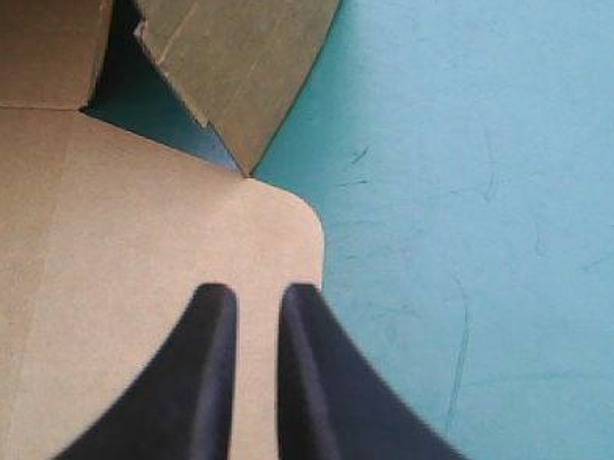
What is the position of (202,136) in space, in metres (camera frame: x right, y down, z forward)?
(-0.039, -0.035, 0.285)

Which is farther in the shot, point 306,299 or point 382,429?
point 306,299

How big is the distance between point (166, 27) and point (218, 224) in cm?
10.5

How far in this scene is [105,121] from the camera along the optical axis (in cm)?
28.9

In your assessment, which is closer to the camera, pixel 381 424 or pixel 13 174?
pixel 381 424

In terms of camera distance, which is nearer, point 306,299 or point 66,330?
point 306,299

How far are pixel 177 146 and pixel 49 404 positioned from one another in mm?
99

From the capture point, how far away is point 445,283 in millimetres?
269

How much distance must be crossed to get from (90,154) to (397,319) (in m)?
0.13

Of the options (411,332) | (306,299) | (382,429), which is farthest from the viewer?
(411,332)

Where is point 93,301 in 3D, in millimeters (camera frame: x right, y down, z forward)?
(-74, 25, 270)

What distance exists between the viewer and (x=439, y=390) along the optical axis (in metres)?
0.26

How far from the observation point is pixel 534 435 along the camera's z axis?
256 millimetres

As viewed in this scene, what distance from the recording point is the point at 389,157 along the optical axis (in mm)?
282

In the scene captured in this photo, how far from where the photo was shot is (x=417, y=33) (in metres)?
0.29

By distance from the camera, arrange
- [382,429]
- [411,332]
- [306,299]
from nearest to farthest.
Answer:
1. [382,429]
2. [306,299]
3. [411,332]

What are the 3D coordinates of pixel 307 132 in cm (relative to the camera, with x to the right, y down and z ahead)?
(0.0, -3.6, 28.6)

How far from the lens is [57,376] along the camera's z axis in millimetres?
263

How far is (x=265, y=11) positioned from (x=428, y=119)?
0.274ft

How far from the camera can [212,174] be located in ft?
0.92

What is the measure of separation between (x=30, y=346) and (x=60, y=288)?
0.02 m

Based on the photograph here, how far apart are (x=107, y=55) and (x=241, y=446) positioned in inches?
6.07

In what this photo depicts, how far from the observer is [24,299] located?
270 mm
